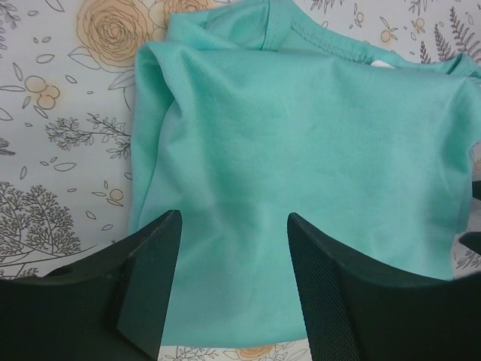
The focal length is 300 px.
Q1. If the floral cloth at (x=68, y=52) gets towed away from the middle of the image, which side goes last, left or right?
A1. right

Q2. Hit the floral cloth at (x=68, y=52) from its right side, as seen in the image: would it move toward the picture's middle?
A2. no

